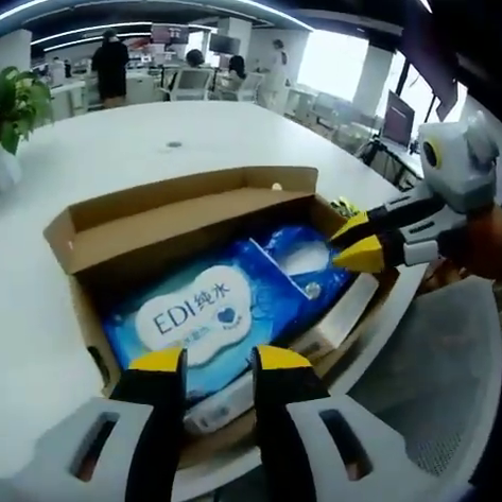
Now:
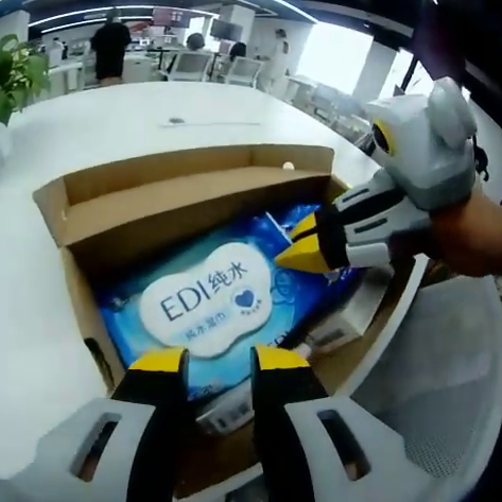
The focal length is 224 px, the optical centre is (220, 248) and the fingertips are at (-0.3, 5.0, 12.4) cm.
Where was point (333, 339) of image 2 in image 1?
[312, 351]
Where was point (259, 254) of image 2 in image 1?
[242, 275]
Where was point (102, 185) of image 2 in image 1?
[106, 213]
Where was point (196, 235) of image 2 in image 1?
[186, 259]
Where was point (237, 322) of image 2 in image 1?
[219, 335]
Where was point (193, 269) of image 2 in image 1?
[182, 290]
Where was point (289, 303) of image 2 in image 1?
[268, 318]
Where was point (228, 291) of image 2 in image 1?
[212, 309]
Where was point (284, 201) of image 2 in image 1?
[271, 222]
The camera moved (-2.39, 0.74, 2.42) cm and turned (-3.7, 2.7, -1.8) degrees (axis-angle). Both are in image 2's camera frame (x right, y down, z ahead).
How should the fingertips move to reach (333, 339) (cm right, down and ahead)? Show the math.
Same point in image 1: (312, 351)
Lens distortion: too large to triangulate
Depth by eye: about 16.5 cm
Right of the camera: about 9.8 cm
Down from the camera: about 7.8 cm
From the fingertips = (right, down, depth) - fingertips = (9.8, 7.8, 16.5) - (-0.3, 5.0, 12.4) = (10.1, 2.8, 4.1) cm
Between the fingers? no
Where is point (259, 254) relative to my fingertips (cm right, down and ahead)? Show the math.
Same point in image 1: (242, 275)
Lens distortion: small
Without the rotation = (242, 275) rotated by (3.7, -2.7, 1.8) degrees = (231, 261)
Disparity in x = 231 - 259 = -28 px
Pixels from centre = 231 - 220 = 11 px
Depth = (focal length * move right - pixels from centre * move ahead) / disparity = (224 * (-2.39) - 11 * 2.42) / (-28) = (-535.36 - 26.62) / (-28) = -561.98 / (-28) = 20.1 cm
Right of the camera = (x - centre x) * depth / focal length = (259 - 220) * 20.1 / 224 = 3.5 cm
Down from the camera = (y - centre y) * depth / focal length = (254 - 248) * 20.1 / 224 = 0.5 cm
From the fingertips = (right, down, depth) - fingertips = (3.5, 0.5, 20.1) - (-0.3, 5.0, 12.4) = (3.8, -4.5, 7.7) cm
Between the fingers? no
